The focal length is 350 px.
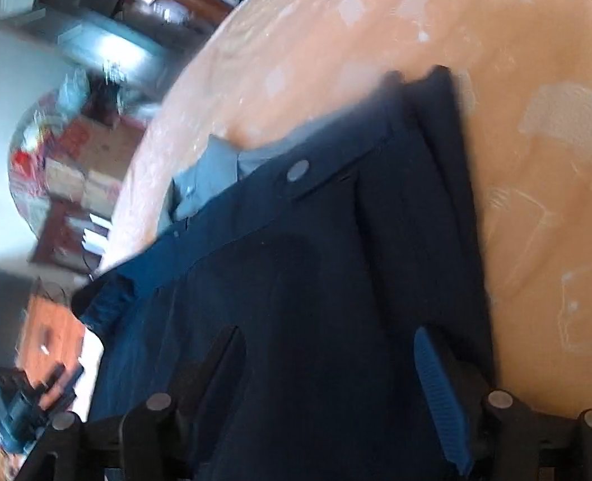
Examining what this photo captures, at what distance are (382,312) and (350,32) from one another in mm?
214

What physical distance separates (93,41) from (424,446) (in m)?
2.776

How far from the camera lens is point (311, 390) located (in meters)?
0.132

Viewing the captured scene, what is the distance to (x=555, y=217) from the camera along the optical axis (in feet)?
0.274

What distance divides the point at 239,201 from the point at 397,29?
0.529 ft

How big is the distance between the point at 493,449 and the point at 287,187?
0.173m

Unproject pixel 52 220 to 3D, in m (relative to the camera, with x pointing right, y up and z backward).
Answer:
(-1.383, 0.123, -1.586)

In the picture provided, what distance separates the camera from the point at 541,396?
0.074m

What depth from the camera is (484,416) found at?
0.064 meters

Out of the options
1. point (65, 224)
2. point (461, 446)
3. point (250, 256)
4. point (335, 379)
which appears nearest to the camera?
point (461, 446)

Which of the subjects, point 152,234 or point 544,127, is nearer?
point 544,127

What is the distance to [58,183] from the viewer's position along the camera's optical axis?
1511 millimetres

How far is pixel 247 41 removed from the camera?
50.8cm

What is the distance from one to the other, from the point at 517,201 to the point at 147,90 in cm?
231.4

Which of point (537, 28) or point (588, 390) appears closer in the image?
point (588, 390)

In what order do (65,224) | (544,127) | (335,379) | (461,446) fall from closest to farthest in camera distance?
(461,446) → (544,127) → (335,379) → (65,224)

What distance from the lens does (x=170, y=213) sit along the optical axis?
0.384 m

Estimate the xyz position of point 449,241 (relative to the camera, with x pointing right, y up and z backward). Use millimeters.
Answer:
(55, 0, -115)

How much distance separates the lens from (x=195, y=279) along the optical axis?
10.47 inches

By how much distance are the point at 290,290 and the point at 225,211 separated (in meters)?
0.115

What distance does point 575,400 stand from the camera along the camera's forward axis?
2.54 inches

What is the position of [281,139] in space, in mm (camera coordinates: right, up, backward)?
(-11, 76, -251)
